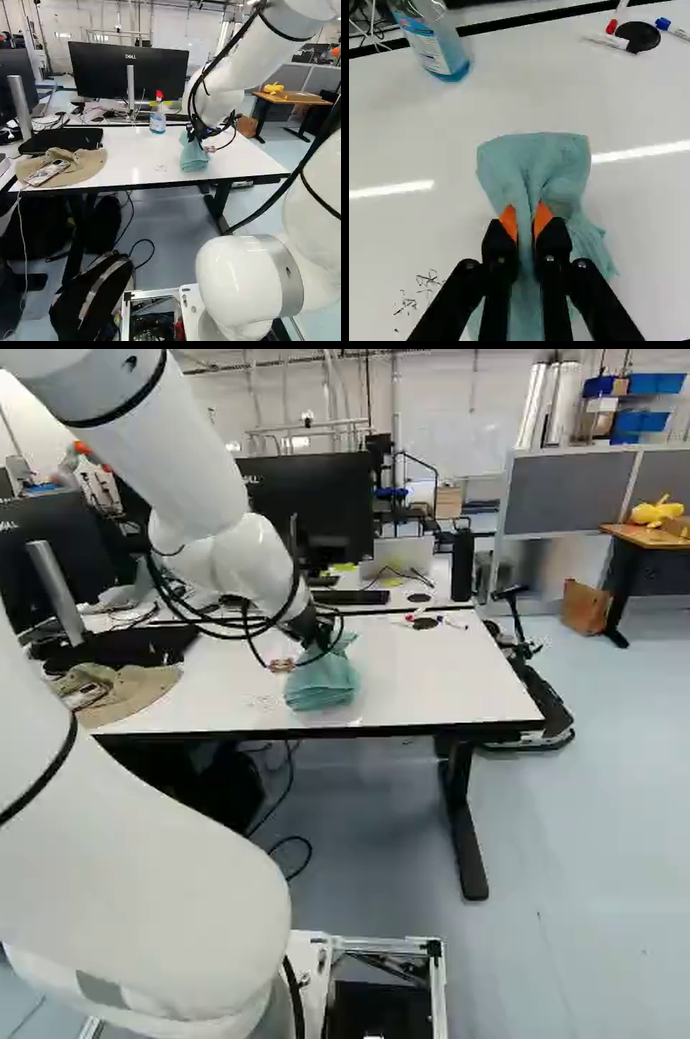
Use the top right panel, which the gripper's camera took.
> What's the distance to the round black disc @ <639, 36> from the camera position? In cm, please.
Approximately 41.3cm.
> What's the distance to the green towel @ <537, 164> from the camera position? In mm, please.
Approximately 157mm.
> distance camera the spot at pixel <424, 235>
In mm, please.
Approximately 301mm.
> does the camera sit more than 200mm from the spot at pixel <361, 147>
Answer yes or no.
Yes.
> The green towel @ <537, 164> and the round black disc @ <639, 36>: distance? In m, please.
Approximately 0.434m.
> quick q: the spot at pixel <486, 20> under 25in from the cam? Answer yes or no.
Yes.
